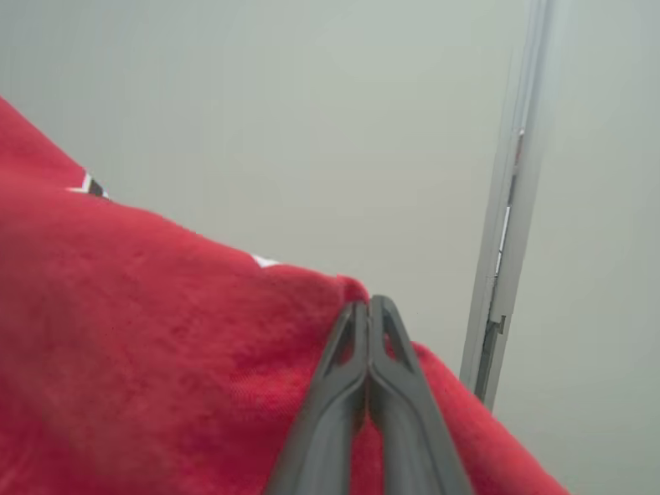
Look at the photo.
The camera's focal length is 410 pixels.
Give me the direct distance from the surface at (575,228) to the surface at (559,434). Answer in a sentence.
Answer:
They're about 36.2 cm apart.
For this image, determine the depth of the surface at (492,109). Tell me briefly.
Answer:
Approximately 65.4 cm.
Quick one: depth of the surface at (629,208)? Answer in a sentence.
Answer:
I'd say 61.9 cm.
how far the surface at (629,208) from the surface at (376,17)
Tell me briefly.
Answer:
~50.4 cm
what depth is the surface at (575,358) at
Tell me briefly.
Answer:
65.8 cm, roughly.
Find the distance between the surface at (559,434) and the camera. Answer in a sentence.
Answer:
It's about 67.5 cm away.
